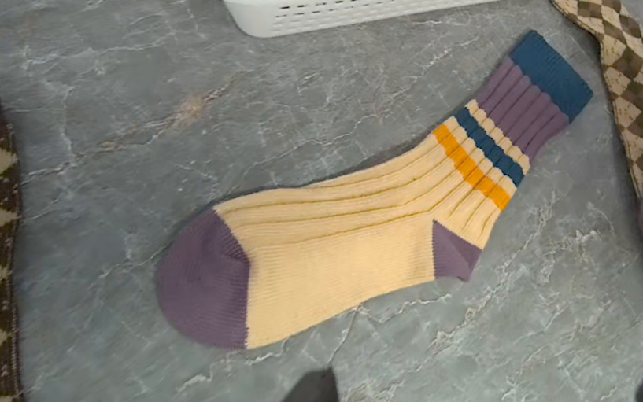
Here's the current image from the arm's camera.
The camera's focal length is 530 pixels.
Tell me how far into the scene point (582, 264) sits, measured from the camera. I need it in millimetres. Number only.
360
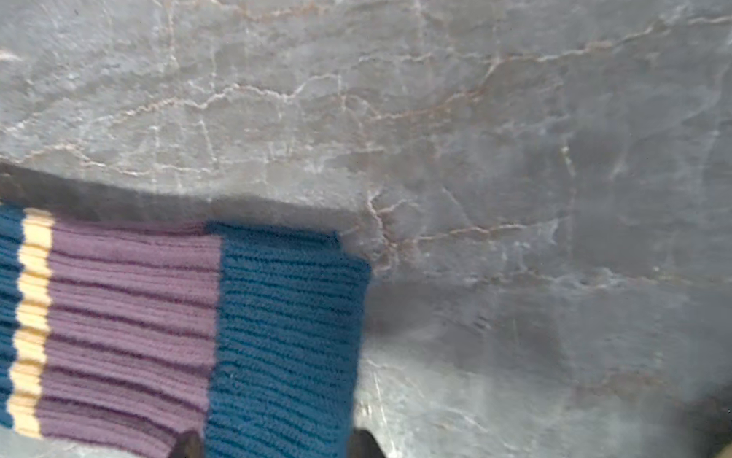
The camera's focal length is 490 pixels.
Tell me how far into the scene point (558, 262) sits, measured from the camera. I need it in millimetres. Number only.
146
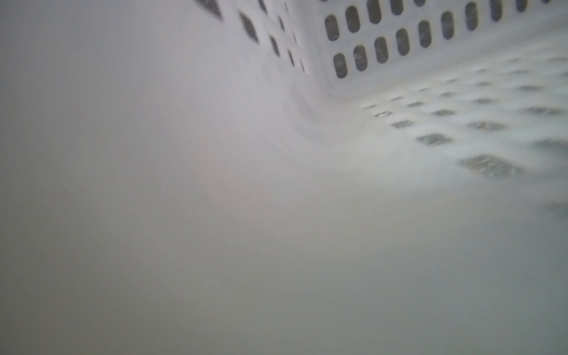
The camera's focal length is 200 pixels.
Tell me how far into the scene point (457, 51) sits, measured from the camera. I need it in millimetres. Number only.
131
